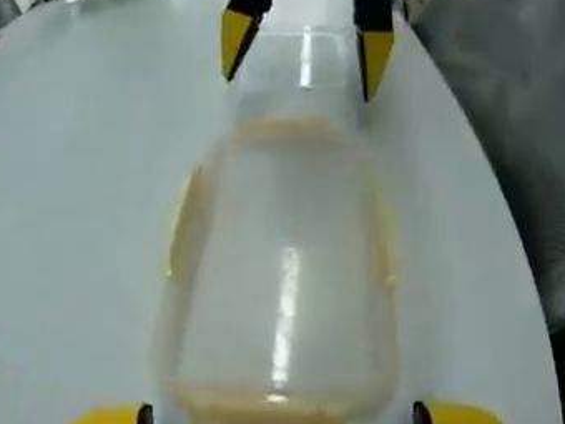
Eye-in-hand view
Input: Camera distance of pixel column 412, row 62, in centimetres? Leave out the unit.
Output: 33.9
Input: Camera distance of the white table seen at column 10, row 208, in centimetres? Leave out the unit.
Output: 21.8
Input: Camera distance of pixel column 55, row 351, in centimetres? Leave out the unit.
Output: 14.9
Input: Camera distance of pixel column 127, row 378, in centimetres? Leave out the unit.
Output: 14.2
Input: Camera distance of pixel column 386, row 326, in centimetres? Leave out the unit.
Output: 15.8
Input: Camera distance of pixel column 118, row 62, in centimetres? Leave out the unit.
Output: 36.8
